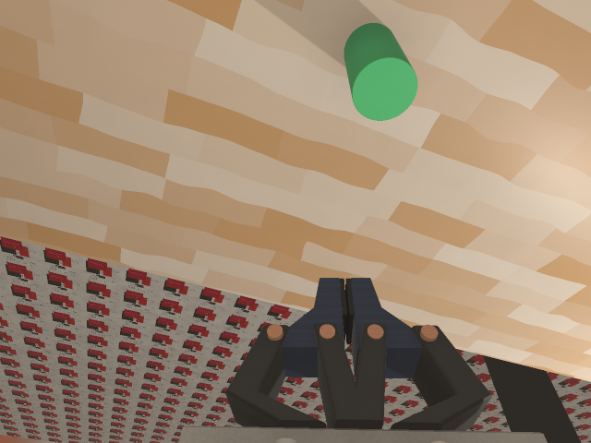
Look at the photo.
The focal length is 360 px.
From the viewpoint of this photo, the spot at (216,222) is 348 mm away.
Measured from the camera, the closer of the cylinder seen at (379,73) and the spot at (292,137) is the cylinder seen at (379,73).
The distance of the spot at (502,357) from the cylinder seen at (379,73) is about 480 mm.
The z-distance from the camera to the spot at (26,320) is 2057 mm.
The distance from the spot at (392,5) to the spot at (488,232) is 225 mm.
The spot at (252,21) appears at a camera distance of 230 mm.
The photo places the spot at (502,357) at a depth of 504 mm.
